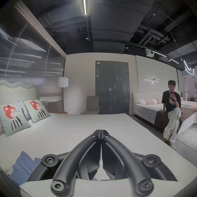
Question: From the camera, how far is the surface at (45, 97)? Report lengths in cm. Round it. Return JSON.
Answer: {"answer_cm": 175}

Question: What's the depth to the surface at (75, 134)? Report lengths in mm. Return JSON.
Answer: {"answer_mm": 630}

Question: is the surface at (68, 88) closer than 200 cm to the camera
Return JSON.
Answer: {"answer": false}

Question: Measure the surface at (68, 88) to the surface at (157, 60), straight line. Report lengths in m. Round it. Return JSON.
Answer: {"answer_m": 4.71}

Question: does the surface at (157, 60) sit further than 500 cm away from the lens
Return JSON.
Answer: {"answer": false}

